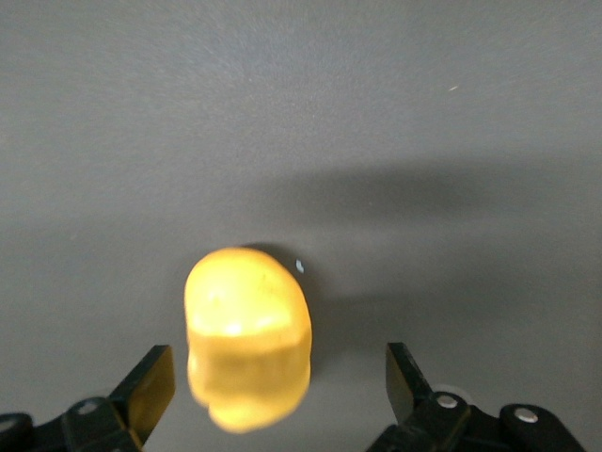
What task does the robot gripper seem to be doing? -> It seems to be reaching to pick up an object from a grey surface.
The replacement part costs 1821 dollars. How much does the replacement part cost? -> The replacement part costs 1821 dollars.
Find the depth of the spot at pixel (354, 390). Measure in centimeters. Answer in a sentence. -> Along the camera's viewing axis, the spot at pixel (354, 390) is 21.1 cm out.
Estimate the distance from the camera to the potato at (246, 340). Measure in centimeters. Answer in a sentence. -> The distance from the camera to the potato at (246, 340) is 16.3 cm.
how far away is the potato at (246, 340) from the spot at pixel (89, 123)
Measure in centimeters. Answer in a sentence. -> The spot at pixel (89, 123) and the potato at (246, 340) sit about 13.3 cm from each other.
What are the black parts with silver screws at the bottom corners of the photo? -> They are the fingers of a gripper.
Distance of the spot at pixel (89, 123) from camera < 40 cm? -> Yep
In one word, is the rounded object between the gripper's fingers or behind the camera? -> Between
